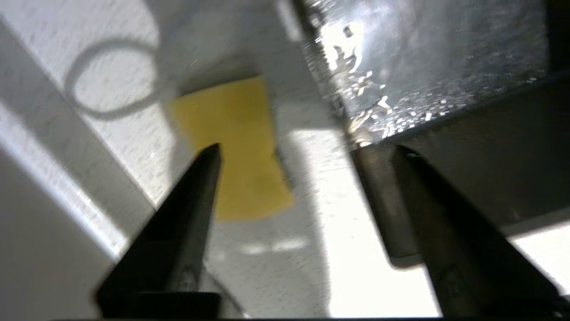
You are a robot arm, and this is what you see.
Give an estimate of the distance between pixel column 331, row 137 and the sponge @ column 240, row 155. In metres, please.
0.065 m
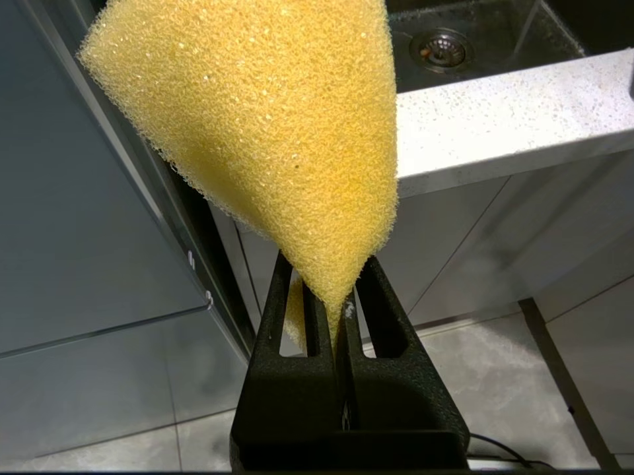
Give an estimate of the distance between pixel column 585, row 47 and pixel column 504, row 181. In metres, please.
0.462 m
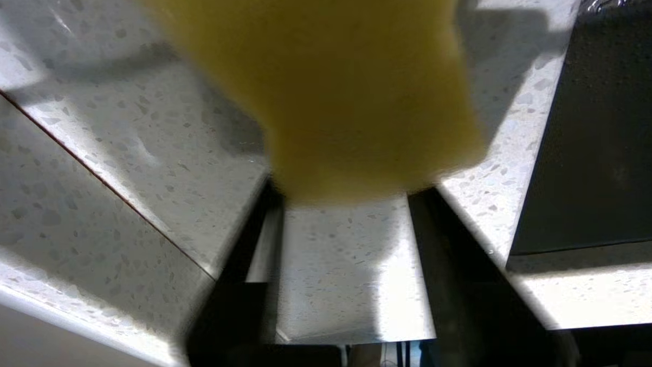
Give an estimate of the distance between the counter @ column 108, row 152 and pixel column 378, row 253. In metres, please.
0.122 m
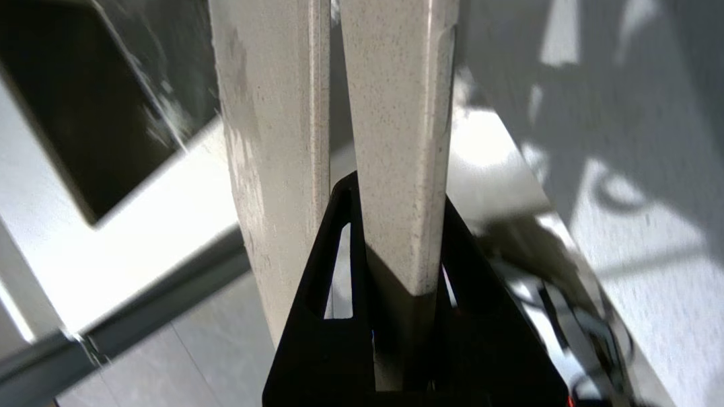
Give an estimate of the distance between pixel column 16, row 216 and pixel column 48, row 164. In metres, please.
0.129 m
